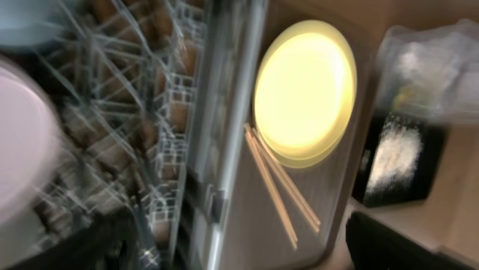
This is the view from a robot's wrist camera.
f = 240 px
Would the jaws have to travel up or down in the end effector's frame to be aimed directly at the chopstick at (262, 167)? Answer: Down.
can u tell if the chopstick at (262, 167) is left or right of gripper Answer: Right.
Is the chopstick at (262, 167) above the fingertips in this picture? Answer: Yes.
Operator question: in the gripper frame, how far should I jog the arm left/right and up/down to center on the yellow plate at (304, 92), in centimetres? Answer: 9.1 cm to the right / 2.7 cm down.
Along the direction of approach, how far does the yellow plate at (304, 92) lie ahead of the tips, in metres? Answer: 0.269 m.
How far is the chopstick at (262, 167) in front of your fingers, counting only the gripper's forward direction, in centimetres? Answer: 21.9 cm.
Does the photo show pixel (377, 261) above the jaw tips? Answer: No.
